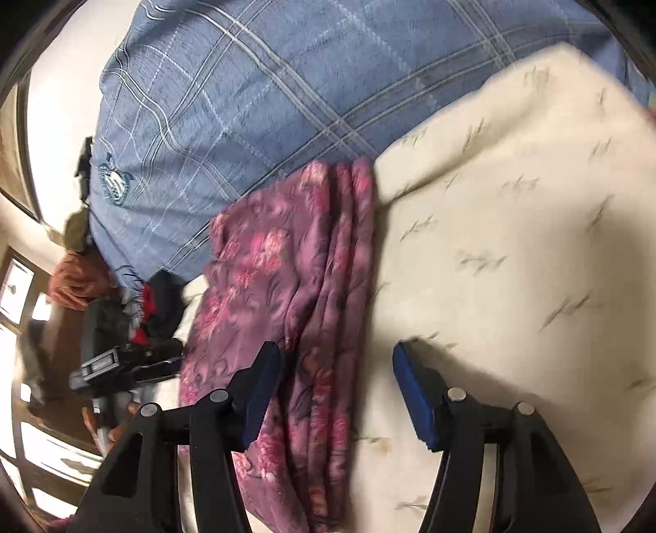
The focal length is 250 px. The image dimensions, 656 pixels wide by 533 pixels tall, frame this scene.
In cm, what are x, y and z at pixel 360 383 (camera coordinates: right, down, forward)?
(1.6, 5.8, 13.1)

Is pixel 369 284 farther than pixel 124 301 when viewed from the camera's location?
No

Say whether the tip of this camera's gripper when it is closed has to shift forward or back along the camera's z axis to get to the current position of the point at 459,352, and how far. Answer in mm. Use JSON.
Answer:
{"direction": "back", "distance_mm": 26}

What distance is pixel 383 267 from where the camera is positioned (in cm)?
16.1

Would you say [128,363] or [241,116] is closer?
[241,116]

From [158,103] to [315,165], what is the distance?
8.43 inches

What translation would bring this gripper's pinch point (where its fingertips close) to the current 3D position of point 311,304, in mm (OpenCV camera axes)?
(-12, -23, 14)

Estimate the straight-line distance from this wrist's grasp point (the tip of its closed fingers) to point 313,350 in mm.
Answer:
11

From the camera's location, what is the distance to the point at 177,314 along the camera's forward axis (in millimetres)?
484

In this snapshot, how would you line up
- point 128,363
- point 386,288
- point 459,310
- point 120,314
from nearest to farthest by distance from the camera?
point 459,310, point 386,288, point 128,363, point 120,314

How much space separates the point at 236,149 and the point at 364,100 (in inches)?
4.97

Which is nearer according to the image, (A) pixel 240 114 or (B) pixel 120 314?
(A) pixel 240 114

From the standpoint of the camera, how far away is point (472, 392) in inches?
3.52

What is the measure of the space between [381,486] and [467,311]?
9.8cm

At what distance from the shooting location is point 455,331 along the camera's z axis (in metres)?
0.110

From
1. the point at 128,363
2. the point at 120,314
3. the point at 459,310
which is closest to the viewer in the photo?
the point at 459,310

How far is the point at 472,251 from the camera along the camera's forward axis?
0.123 metres

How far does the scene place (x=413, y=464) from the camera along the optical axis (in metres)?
0.090

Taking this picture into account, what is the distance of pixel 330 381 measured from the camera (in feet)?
0.398

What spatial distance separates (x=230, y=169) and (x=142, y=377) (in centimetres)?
25.8

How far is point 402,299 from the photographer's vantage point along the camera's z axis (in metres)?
0.141

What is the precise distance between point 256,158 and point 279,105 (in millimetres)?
57

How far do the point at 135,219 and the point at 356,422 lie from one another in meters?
0.490

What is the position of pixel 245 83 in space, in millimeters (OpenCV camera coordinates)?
(-70, -160, 151)

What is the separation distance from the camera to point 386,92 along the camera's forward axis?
0.436ft

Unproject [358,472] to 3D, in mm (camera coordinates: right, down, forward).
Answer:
(14, 101, 104)

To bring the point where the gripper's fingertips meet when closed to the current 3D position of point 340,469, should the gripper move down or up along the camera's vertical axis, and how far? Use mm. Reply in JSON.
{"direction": "down", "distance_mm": 62}
